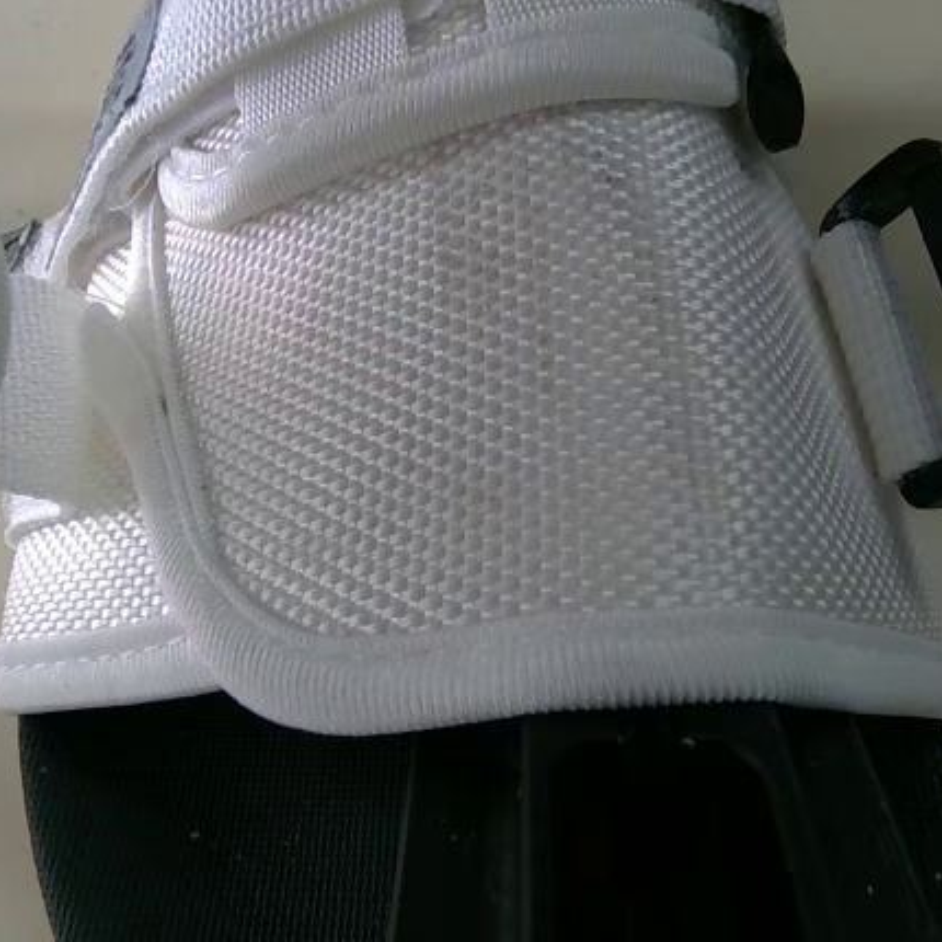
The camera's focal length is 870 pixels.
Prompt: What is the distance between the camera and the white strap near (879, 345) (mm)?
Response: Its depth is about 91 mm.

